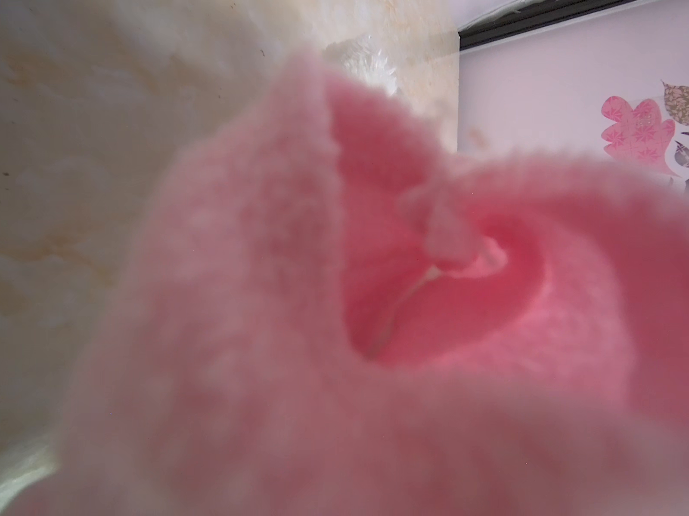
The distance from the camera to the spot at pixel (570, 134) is 576 millimeters.
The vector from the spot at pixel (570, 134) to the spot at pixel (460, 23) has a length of 352 millimeters.
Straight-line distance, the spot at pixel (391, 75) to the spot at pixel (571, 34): 561 millimeters.
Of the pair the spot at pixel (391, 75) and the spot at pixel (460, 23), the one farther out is the spot at pixel (460, 23).
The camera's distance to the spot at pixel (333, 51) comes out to 246 millimeters.
